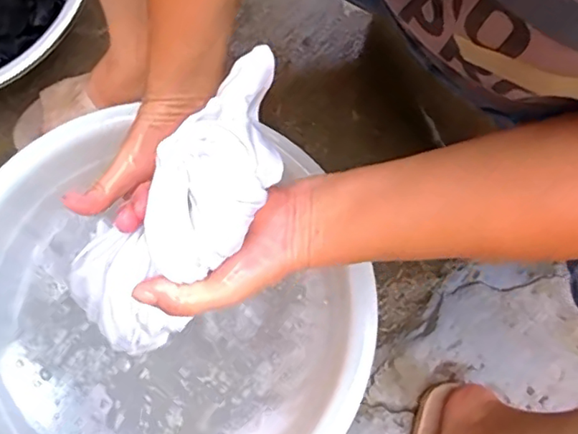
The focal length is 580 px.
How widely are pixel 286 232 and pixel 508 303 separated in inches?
17.72

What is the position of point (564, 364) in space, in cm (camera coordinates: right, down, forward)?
(33.6, 17.9, 70.2)

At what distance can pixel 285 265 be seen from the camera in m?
0.371

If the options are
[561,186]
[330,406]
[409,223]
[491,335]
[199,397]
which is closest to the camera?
[561,186]

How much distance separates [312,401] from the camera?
518 millimetres

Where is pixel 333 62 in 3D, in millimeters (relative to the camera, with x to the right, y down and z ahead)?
(58, -205, 768)

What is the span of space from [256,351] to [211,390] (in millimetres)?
59

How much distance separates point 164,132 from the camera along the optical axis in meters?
0.449

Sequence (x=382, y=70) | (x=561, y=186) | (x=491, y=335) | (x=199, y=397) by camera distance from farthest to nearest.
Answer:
1. (x=382, y=70)
2. (x=491, y=335)
3. (x=199, y=397)
4. (x=561, y=186)

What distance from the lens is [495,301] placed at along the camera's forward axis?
2.340 feet

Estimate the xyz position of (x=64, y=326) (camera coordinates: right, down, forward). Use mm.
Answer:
(-226, 110, 578)

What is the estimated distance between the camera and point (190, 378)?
0.570m

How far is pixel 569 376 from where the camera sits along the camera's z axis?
0.699 m

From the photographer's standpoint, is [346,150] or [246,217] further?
[346,150]

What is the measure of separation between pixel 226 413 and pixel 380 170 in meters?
0.321

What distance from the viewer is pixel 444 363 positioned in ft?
2.261

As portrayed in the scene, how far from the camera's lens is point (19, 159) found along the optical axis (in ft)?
1.799

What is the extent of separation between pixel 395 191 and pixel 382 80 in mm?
459

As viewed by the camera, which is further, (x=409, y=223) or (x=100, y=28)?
(x=100, y=28)

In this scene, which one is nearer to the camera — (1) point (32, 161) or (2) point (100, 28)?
(1) point (32, 161)

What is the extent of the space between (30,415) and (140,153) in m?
0.296

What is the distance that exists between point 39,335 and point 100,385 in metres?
0.079

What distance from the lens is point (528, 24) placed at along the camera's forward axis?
24.5cm
